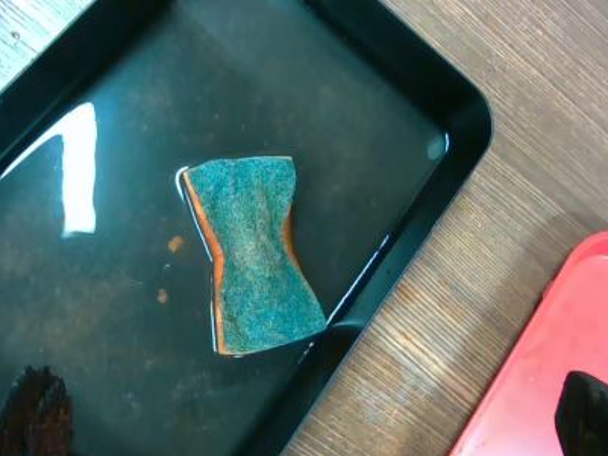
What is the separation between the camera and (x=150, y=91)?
0.253 m

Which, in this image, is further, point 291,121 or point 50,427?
point 291,121

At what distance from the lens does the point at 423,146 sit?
0.286 meters

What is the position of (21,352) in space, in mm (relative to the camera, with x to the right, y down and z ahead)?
(-128, 56, 224)

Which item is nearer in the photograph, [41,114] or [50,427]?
[50,427]

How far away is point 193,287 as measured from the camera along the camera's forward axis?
0.809ft

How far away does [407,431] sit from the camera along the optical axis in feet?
0.880

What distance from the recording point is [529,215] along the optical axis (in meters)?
0.302

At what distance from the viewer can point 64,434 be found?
95 mm

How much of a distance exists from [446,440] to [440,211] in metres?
0.130

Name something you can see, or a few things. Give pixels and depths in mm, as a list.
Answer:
- teal-and-orange sponge (256, 255): 226 mm

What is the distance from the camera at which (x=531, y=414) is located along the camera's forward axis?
285mm

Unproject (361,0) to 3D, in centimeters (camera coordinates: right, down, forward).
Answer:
(3.0, -11.8, 25.4)

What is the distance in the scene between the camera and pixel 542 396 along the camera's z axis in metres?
0.288

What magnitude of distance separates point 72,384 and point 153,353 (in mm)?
38

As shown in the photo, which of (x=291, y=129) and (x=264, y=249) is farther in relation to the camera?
(x=291, y=129)

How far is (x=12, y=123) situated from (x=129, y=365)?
12.4cm

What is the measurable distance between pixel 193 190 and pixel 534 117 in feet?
0.729
